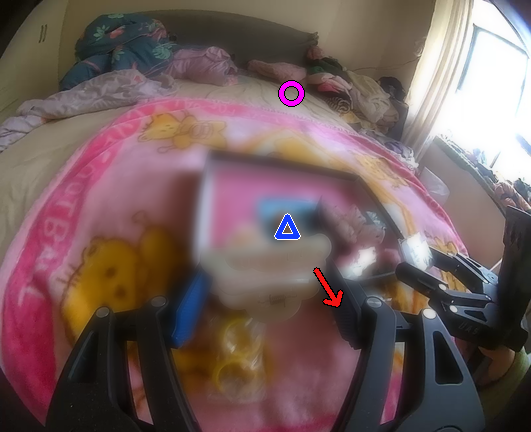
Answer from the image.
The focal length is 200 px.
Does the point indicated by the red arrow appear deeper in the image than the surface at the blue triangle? No
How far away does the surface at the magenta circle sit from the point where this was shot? 1193 mm
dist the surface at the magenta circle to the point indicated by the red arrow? 1391 mm
